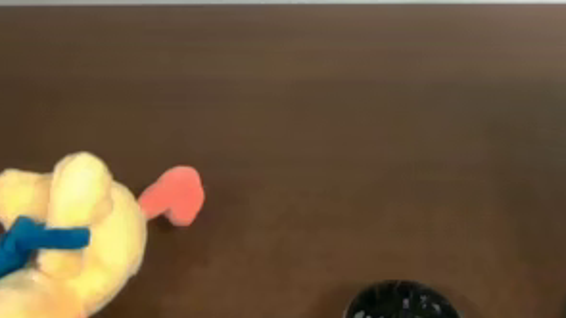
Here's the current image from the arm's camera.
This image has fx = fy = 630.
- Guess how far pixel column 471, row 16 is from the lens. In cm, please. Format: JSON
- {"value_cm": 57.7}
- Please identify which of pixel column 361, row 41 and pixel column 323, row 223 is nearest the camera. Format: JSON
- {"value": "pixel column 323, row 223"}
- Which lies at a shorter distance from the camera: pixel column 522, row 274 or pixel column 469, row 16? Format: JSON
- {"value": "pixel column 522, row 274"}
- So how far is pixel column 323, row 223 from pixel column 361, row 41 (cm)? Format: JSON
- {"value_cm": 23.4}
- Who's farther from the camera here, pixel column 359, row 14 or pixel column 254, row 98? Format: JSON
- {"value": "pixel column 359, row 14"}
